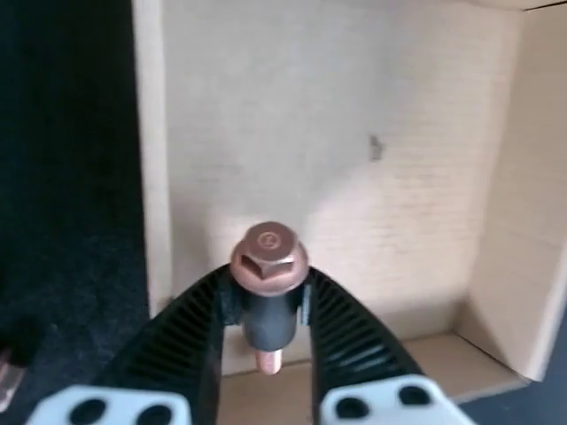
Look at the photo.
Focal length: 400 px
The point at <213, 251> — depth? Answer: 7 in
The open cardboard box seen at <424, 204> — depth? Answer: 8 in
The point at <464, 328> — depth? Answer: 10 in
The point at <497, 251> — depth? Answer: 9 in
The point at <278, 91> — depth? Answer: 6 in
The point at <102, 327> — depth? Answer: 6 in
